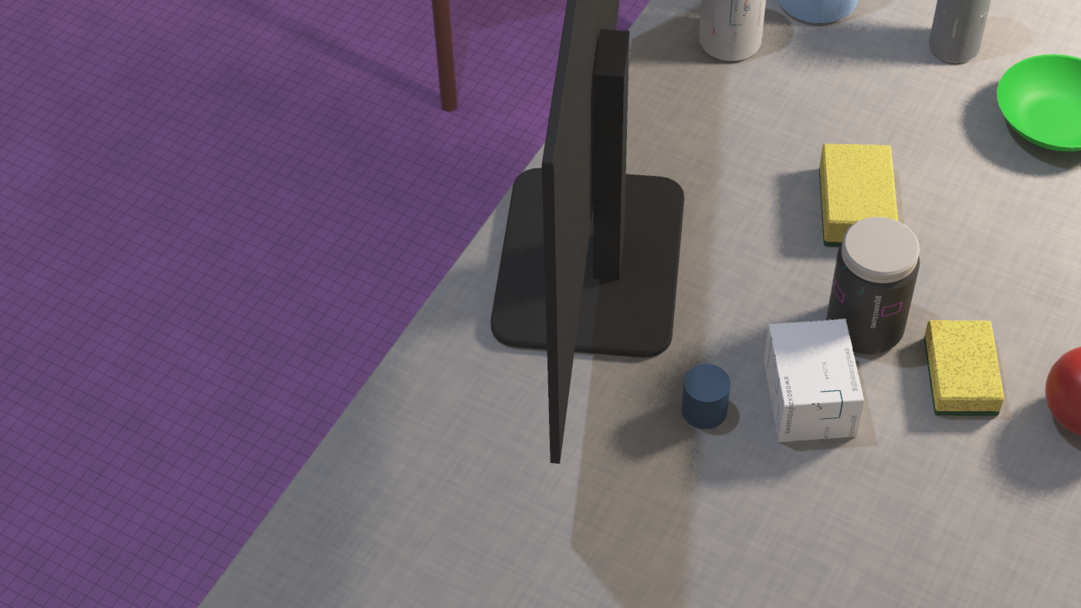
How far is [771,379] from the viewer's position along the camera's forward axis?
1616mm

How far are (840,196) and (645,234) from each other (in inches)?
7.50

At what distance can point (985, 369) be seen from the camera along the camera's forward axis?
1612 mm

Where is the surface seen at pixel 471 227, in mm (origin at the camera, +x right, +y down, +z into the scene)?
(-110, -122, 2860)

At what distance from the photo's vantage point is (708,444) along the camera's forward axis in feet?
5.255

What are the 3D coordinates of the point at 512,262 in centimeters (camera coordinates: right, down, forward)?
(-2.7, -4.0, 172.2)

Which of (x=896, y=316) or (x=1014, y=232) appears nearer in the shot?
(x=896, y=316)

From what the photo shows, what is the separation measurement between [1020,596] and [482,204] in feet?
5.003

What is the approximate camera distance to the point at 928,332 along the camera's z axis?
5.397ft

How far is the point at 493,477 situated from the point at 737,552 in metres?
0.224

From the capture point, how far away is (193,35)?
10.310 ft

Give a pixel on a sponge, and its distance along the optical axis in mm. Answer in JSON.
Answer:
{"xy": [855, 187], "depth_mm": 1735}

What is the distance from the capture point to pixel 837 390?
1565 mm

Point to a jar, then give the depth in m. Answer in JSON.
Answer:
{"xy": [875, 282], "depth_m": 1.578}

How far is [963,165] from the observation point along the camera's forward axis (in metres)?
1.801

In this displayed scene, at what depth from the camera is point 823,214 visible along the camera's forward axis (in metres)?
1.748

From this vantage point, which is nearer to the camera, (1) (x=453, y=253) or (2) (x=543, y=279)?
(2) (x=543, y=279)

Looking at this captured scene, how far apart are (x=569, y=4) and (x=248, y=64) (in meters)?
1.895

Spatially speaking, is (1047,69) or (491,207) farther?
(491,207)
